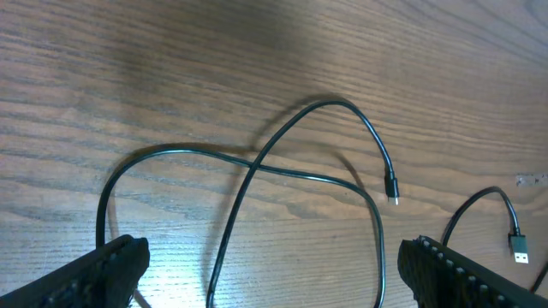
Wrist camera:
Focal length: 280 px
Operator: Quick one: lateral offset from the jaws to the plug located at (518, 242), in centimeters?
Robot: 30.0 cm right, more or less.
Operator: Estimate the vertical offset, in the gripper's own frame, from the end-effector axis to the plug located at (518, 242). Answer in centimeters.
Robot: It's 17.6 cm down.
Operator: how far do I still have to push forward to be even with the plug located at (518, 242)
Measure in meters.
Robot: 0.188 m ahead.
